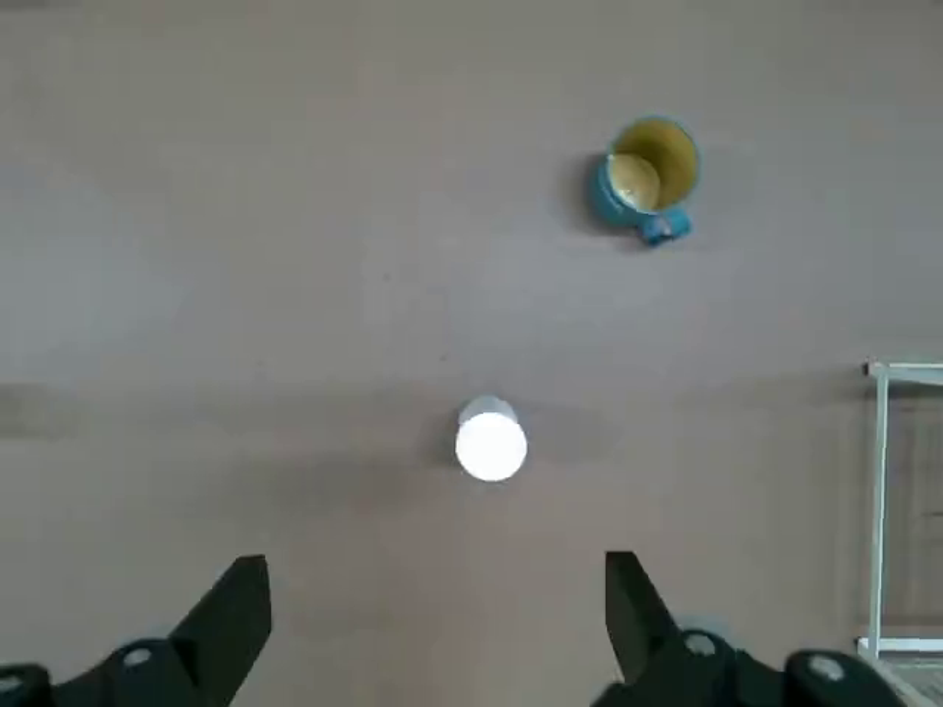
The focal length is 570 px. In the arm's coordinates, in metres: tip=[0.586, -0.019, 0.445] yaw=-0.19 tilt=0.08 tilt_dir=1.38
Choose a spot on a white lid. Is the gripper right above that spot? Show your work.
White lid: pixel (489, 442)
Where the gripper would land: (467, 394)
Offset right in the image ≈ 0.020 m
Offset up in the image ≈ -0.029 m
Image right, in the arm's axes = (cos(yaw), sin(yaw)) = (cos(-0.19), sin(-0.19)) = (0.982, -0.189)
Image up, in the arm's axes = (-sin(yaw), cos(yaw)) = (0.189, 0.982)
Move = offset right × image right + offset up × image up = 0.020 × (0.982, -0.189) + (-0.029) × (0.189, 0.982) = (0.014, -0.032) m
Goal = tip + move = (0.586, -0.019) + (0.014, -0.032) = (0.600, -0.051) m
Length of the move = √(0.014² + (-0.032)²) = 0.035 m
Lined up (within 0.02 m)? 0.035 ≥ 0.02, so no
